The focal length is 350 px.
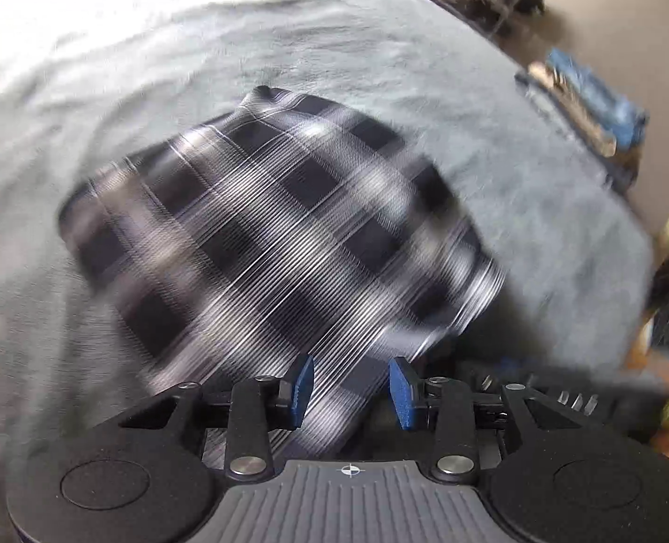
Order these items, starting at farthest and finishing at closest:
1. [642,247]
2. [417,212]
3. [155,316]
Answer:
[642,247]
[417,212]
[155,316]

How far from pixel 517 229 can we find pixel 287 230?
252 millimetres

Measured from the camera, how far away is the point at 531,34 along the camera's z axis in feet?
4.02

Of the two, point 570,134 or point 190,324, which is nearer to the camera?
point 190,324

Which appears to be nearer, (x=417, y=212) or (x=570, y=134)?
(x=417, y=212)

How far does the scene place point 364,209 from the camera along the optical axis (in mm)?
228

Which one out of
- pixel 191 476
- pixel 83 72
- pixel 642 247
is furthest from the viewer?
pixel 642 247

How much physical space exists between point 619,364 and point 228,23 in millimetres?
688

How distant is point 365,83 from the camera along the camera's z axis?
394 millimetres

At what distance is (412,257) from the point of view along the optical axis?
0.748ft

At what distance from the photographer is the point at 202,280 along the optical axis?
19.7cm

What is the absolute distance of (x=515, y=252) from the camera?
12.54 inches

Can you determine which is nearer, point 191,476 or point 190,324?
point 191,476

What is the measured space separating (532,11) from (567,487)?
1.89 m

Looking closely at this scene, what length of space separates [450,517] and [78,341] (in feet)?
0.81

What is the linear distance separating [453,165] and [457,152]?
27mm

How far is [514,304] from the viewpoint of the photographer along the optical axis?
29.0 cm

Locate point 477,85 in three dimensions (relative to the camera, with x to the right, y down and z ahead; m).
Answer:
(0.231, -0.309, 0.488)

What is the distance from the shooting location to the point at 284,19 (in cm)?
44.2

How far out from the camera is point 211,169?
0.725 ft

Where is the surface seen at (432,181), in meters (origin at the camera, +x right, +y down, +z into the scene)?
(0.071, -0.067, 0.246)

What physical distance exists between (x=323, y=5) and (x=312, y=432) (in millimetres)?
653

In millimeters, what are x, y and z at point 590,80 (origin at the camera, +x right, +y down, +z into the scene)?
(462, -358, 445)
